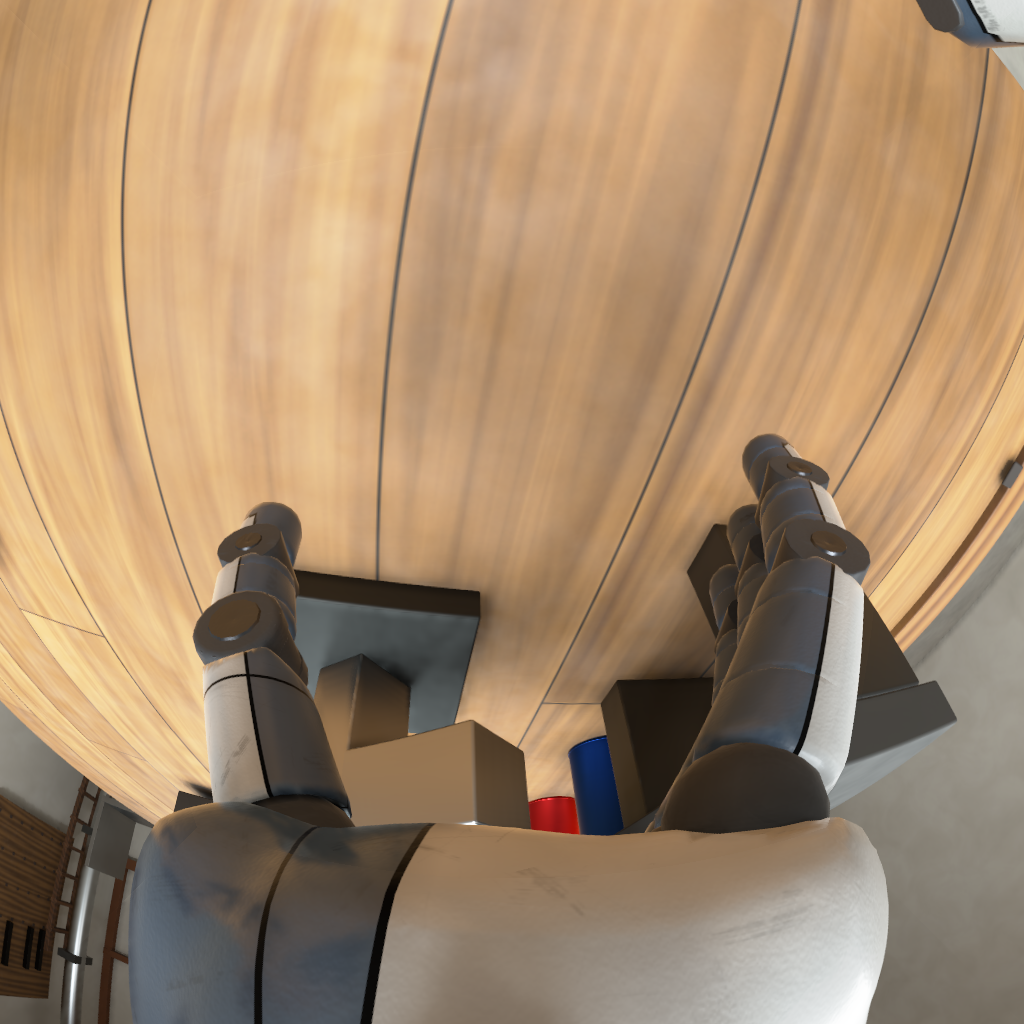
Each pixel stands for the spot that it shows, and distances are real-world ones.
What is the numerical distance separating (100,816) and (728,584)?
3342mm

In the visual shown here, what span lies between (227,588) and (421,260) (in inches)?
5.17

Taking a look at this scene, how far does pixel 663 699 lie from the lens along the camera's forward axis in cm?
33.2

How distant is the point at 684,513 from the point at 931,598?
0.338 metres

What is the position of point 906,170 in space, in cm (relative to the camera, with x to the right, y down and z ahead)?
(18.7, -16.2, 12.0)

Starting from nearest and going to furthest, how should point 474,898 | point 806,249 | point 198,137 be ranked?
1. point 474,898
2. point 198,137
3. point 806,249

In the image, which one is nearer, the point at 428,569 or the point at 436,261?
the point at 436,261

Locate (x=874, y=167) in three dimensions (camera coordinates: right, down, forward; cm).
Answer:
(16.4, -15.6, 12.3)

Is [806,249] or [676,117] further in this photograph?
[806,249]

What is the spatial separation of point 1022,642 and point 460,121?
354.5 cm

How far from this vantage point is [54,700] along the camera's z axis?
0.386m

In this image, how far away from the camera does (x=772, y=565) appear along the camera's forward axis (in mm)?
80

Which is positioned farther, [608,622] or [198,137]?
[608,622]

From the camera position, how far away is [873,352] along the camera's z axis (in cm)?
18.2

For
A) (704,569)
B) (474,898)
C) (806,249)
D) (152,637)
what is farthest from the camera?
(152,637)

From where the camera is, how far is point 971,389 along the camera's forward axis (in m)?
0.194

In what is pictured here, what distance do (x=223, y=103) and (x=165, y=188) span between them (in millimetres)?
42

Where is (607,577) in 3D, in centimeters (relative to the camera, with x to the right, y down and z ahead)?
(5.6, 3.8, 26.7)

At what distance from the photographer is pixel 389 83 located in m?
0.110

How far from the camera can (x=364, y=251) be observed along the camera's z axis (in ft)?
0.493

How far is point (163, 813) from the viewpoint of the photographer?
2.431ft

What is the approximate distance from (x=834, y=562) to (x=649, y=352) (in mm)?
142

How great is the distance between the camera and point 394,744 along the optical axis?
203mm
